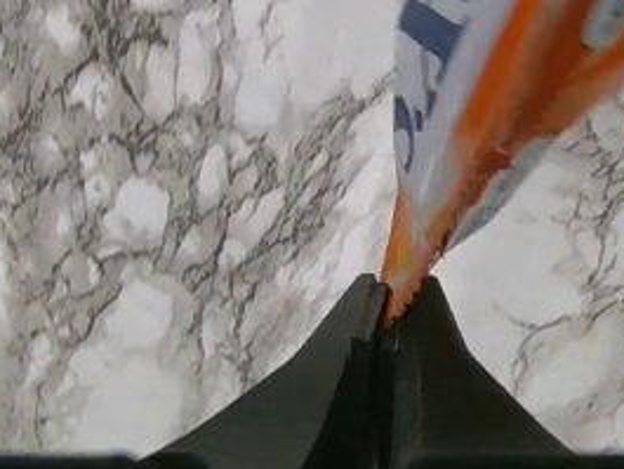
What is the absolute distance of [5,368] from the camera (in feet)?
1.296

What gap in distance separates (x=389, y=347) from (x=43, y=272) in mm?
282

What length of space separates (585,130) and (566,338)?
0.076 meters

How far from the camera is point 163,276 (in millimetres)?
357

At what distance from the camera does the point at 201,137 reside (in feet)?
1.088

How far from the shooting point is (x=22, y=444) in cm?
40.7

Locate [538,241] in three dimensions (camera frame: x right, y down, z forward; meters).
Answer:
(0.077, 0.002, 0.310)

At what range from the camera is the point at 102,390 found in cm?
38.5

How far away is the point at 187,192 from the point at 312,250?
5.0cm

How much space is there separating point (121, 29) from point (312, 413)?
259 millimetres

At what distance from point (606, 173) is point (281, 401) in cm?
22.6

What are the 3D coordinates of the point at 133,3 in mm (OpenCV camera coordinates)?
(-60, -79, 321)

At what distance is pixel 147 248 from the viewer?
1.165ft

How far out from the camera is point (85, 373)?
38.4cm

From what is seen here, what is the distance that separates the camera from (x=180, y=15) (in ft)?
1.041

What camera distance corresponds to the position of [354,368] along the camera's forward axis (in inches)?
4.07

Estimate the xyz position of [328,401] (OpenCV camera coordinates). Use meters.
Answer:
(0.002, 0.017, 0.094)
